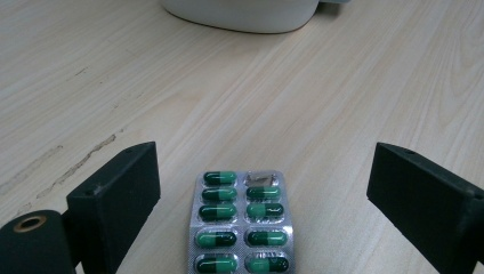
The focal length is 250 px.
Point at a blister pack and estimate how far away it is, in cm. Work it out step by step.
Position in the image: (241, 225)
Opposite edges: (191, 222), (291, 222)
Size in the image = 291 − 191 = 100 px
True size ≈ 5.9 cm
Depth = focal length × true size / size in the image = 250 × 5.9 / 100 = 14.8 cm
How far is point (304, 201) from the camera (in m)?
0.161
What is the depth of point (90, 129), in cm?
18.9
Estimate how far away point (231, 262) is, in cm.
13.4
